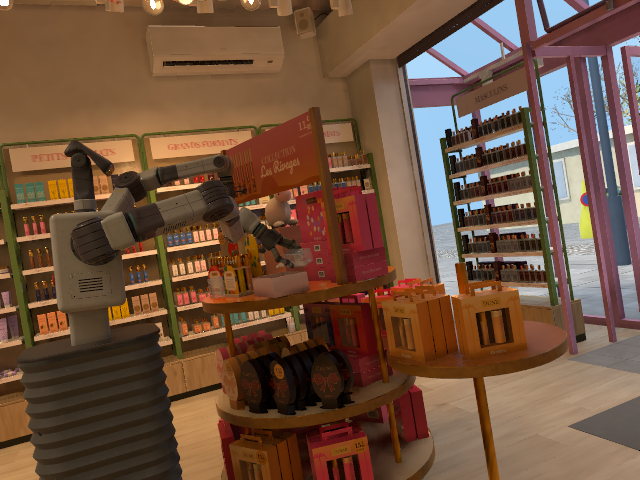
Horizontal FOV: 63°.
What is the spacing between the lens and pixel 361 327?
2072 mm

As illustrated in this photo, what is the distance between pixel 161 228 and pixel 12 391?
3517 mm

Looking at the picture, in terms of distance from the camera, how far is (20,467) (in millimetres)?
3392

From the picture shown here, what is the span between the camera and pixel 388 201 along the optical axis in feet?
16.562

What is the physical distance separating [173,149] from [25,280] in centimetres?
160.8

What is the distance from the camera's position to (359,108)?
5.271 m

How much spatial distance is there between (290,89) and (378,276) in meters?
3.617

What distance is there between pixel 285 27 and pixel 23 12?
228.9 centimetres

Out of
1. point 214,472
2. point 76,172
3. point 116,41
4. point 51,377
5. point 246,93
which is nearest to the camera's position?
point 51,377

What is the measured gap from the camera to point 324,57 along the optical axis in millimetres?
5226

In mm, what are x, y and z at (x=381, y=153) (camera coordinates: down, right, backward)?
(-834, 593, -5027)

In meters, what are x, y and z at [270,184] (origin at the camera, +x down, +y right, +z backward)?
(-0.233, -0.208, -2.192)

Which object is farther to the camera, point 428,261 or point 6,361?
point 428,261

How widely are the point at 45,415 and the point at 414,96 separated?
4.555m

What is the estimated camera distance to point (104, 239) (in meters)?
1.363

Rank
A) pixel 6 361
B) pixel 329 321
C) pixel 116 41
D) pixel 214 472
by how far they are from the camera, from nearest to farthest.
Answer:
1. pixel 329 321
2. pixel 214 472
3. pixel 6 361
4. pixel 116 41

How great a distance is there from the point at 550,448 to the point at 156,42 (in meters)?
4.149

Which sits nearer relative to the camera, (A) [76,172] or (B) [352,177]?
(A) [76,172]

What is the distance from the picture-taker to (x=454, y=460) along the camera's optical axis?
99.65 inches

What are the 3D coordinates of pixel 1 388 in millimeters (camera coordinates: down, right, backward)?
(1156, -2479, -4059)

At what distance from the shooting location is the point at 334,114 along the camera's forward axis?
17.562 feet

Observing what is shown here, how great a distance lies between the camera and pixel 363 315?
2064mm

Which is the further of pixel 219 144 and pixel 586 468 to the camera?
pixel 219 144
